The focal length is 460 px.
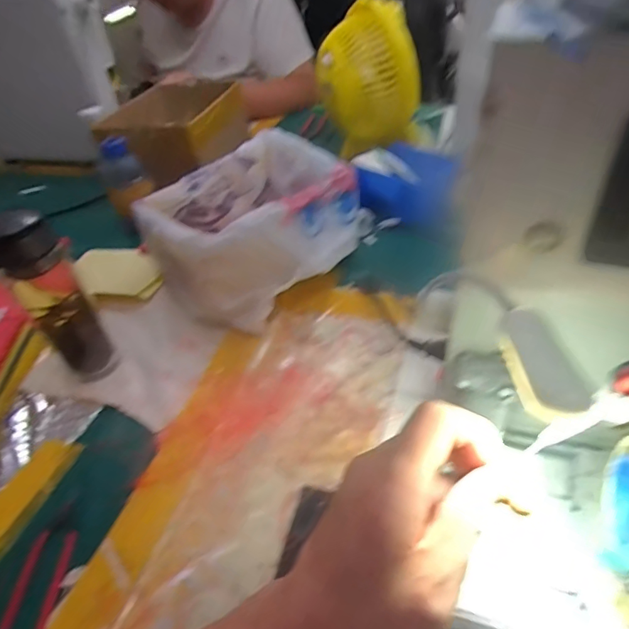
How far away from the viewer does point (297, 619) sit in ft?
0.72

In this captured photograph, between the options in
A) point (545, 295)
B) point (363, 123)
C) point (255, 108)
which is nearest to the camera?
point (545, 295)

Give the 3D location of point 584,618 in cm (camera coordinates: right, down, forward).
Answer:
(17.9, 20.1, 30.2)

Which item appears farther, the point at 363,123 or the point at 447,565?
the point at 363,123

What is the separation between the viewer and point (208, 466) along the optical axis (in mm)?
451

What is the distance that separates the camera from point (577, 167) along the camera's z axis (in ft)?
0.79

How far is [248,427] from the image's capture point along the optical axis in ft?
1.58

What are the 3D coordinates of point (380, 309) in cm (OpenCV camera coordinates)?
(8.3, -0.7, 57.2)

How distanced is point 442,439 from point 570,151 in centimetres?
16.1

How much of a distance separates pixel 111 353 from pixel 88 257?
0.970 ft

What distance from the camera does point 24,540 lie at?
0.43 metres

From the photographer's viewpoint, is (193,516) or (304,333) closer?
(193,516)

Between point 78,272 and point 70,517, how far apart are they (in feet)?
1.50

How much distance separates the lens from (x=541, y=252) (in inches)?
10.80

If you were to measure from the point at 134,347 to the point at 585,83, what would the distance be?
0.56 meters

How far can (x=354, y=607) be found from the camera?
0.661 feet

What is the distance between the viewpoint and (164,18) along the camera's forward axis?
1.52 m

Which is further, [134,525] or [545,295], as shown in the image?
[134,525]

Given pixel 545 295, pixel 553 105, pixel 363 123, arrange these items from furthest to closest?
pixel 363 123, pixel 545 295, pixel 553 105

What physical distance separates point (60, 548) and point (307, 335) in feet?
1.09

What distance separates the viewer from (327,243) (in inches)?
24.85

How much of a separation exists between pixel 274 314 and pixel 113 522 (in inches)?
11.67

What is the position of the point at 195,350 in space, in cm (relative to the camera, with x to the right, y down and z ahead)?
(-15.2, 4.6, 58.1)
